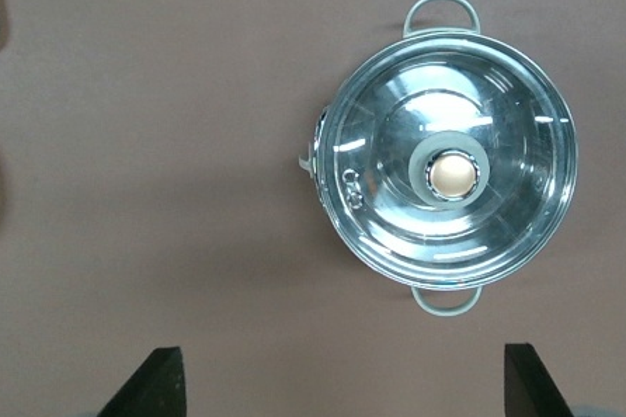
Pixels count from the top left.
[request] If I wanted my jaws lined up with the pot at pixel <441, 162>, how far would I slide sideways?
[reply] My estimate is 2.5 in right.
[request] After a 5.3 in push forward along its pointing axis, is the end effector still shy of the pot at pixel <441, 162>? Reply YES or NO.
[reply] YES
